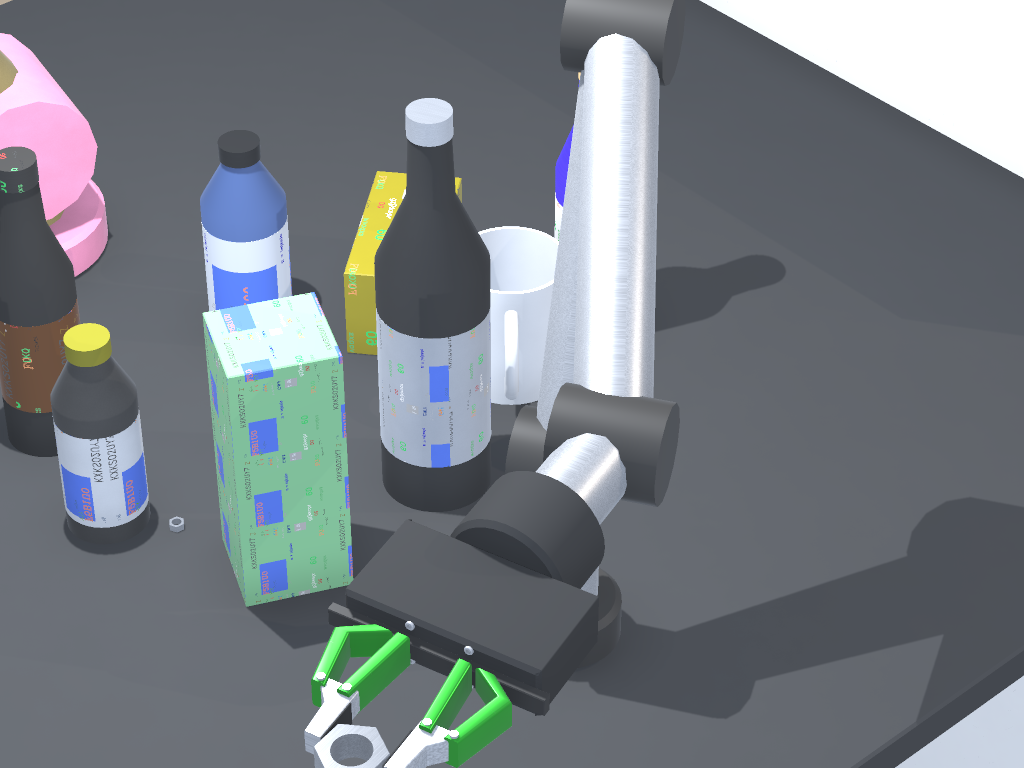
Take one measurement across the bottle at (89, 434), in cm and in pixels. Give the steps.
Actual size: about 5.5 cm
Edges: (56, 438), (140, 428)
Apparent size = sqrt((140 - 56)^2 + (438 - 428)^2) = 85 px
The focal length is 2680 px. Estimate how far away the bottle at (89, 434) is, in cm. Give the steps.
Distance = focal length * actual size / apparent size = 2680 * 5.5 / 85 = 173.4 cm
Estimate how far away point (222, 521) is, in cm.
179.9
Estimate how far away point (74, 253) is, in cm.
203.5
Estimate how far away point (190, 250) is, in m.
2.080
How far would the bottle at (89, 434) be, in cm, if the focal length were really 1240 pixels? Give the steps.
Distance = focal length * actual size / apparent size = 1240 * 5.5 / 85 = 80.2 cm
